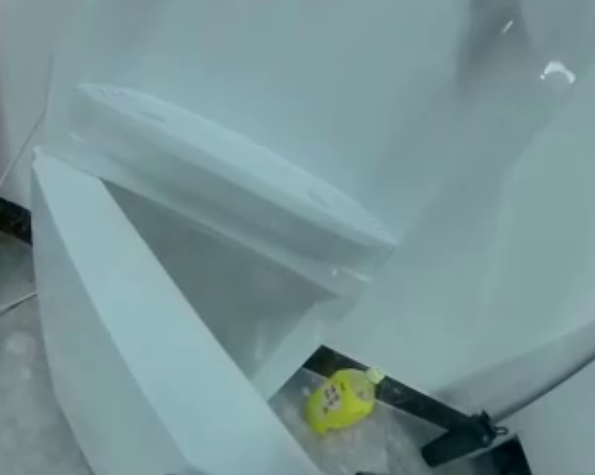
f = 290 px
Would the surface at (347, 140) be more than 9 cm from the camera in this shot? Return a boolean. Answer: True
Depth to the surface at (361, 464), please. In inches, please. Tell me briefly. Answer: The surface at (361, 464) appears at a camera distance of 20.3 in.
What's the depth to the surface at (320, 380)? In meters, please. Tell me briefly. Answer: From the lens, the surface at (320, 380) is about 0.664 m away.
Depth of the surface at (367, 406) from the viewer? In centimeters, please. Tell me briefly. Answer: From the viewpoint of this photo, the surface at (367, 406) is 48.7 cm away.
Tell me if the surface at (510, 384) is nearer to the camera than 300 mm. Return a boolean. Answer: False
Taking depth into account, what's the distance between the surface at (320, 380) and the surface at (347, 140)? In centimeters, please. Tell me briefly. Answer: The real-world distance between the surface at (320, 380) and the surface at (347, 140) is approximately 61.9 cm.
